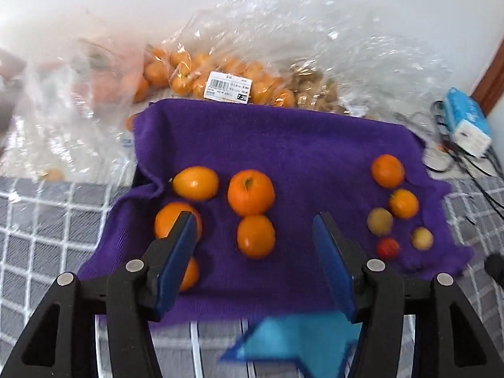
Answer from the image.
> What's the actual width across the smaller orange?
roughly 32 mm
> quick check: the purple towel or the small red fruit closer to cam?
It looks like the small red fruit is nearer.
